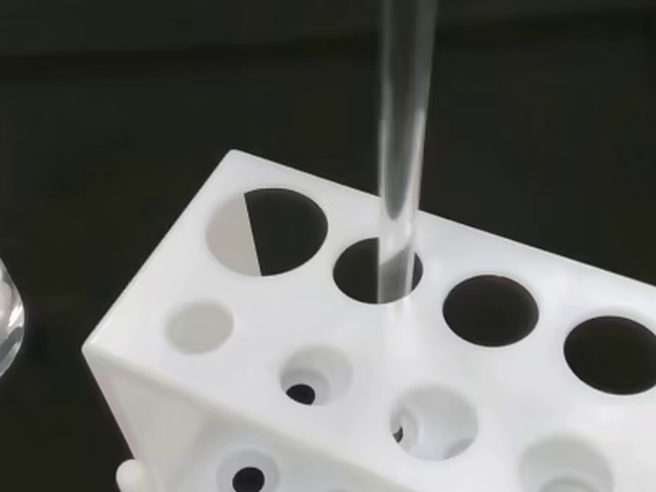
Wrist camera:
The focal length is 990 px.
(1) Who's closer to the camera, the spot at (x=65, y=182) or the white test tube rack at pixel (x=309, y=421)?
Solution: white test tube rack at pixel (x=309, y=421)
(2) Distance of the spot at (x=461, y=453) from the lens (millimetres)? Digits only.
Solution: 205
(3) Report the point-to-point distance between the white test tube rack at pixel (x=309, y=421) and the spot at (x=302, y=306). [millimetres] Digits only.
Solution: 31
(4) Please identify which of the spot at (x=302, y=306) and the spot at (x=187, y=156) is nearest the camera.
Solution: spot at (x=302, y=306)
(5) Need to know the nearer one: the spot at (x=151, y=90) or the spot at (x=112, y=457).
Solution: spot at (x=112, y=457)
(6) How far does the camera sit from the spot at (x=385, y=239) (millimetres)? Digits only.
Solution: 240
